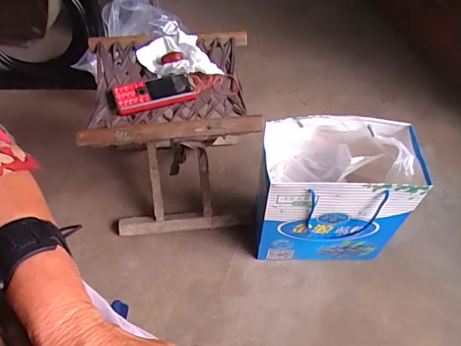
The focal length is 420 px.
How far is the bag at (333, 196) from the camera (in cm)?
74.7
